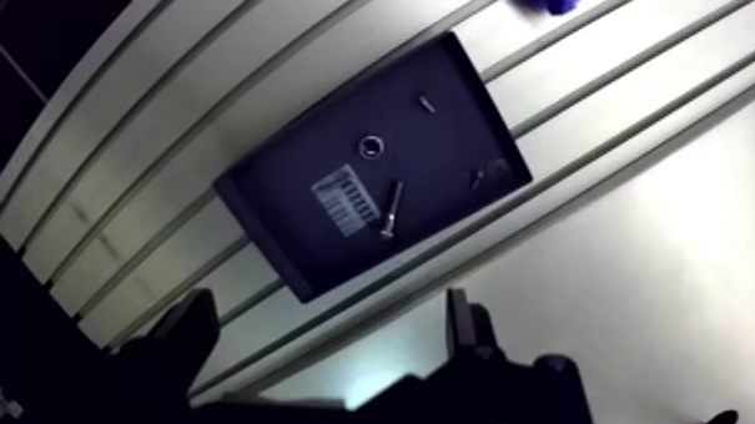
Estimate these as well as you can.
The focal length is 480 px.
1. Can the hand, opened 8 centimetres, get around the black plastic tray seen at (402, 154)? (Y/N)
N
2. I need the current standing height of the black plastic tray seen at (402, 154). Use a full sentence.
In this pose, the height of the black plastic tray seen at (402, 154) is 2.6 centimetres.
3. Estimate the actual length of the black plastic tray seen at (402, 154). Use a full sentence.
The overall length of the black plastic tray seen at (402, 154) works out to 20.9 centimetres.
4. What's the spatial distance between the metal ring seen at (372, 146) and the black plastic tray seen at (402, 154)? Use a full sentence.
Between the metal ring seen at (372, 146) and the black plastic tray seen at (402, 154), the distance is 2.3 centimetres.
